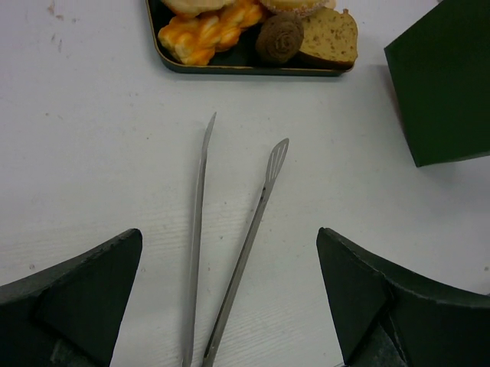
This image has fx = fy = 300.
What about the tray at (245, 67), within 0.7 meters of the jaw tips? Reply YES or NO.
YES
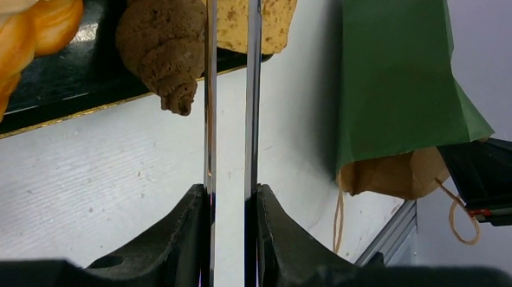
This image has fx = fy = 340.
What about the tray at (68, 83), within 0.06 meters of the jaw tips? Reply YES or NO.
NO
